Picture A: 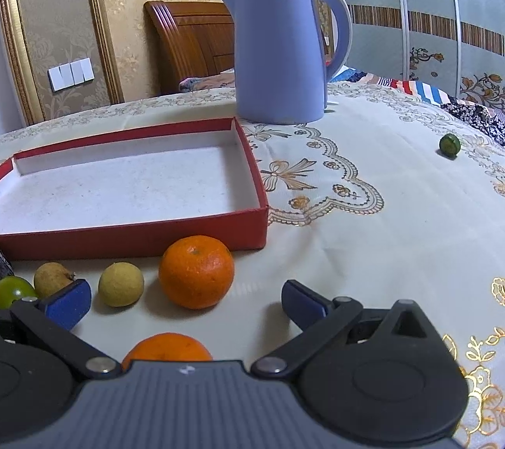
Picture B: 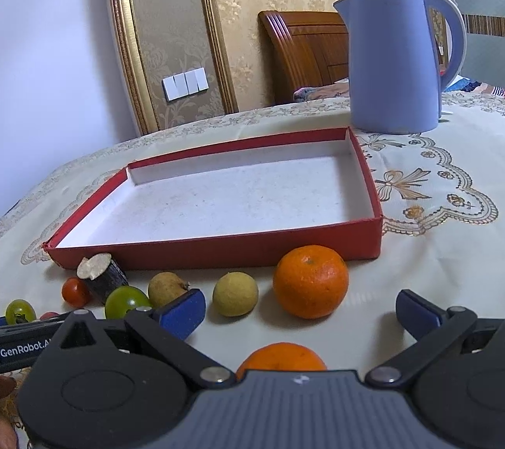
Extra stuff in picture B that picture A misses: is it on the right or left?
left
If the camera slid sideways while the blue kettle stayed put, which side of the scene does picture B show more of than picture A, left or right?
left
